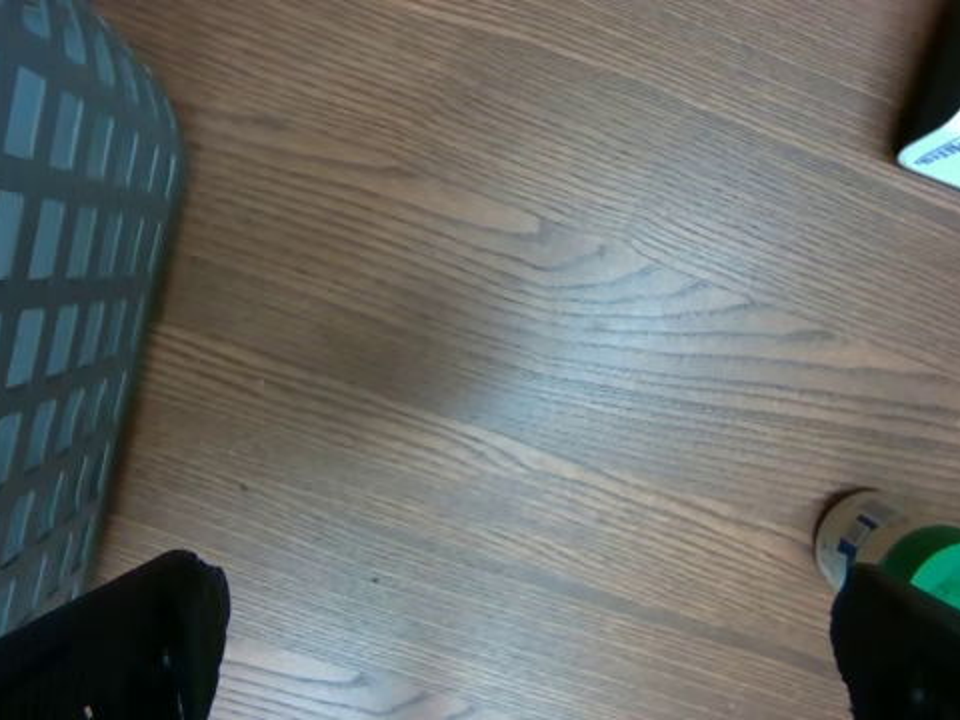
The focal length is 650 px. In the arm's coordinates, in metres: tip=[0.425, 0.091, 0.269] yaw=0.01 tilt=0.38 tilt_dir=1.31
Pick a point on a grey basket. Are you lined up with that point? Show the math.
Grey basket: pixel (33, 161)
Going straight down, the gripper lands at: (469, 377)
Error right in the picture ≈ -0.133 m
Error up in the picture ≈ 0.082 m
Picture right, in the arm's axes = (cos(yaw), sin(yaw)) = (cos(0.01), sin(0.01)) = (1.000, 0.010)
Picture up, in the arm's axes = (-sin(yaw), cos(yaw)) = (-0.010, 1.000)
Move = error right × picture right + error up × picture up = -0.133 × (1.000, 0.010) + 0.082 × (-0.010, 1.000) = (-0.134, 0.081) m
Target = tip + move = (0.425, 0.091) + (-0.134, 0.081) = (0.291, 0.172) m
Distance to move = √((-0.134)² + 0.081²) = 0.157 m
Lined up (within 0.02 m)? 0.157 ≥ 0.02, so no
